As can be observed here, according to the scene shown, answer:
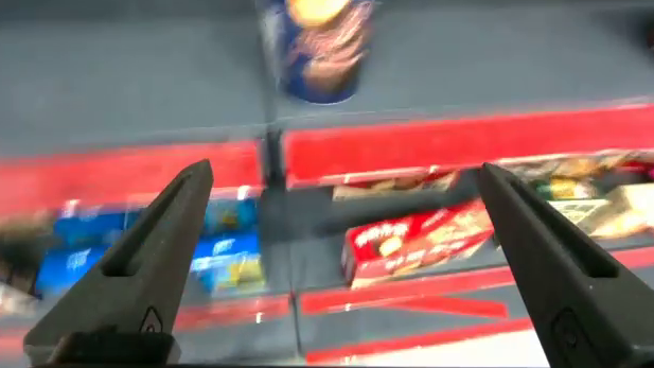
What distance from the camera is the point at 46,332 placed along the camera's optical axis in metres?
0.063

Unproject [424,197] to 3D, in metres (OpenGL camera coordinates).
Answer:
(0.175, -0.025, -0.626)

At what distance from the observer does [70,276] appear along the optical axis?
423mm

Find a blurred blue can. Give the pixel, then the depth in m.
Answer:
[319, 46], 0.209 m

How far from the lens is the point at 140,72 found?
269mm

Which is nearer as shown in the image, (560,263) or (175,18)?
(560,263)

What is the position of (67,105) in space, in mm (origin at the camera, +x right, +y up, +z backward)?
(-190, 58, -249)

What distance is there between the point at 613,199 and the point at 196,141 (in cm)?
59.7

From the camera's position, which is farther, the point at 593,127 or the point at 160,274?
the point at 593,127

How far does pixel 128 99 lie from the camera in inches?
9.99

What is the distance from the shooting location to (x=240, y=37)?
295 mm

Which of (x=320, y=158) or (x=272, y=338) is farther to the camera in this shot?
(x=272, y=338)

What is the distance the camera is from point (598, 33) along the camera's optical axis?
0.305 m

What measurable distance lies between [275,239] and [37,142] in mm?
381

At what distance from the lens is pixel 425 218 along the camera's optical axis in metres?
0.506

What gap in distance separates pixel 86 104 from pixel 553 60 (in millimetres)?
367

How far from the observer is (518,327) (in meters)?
0.791

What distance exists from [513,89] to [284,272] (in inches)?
16.14
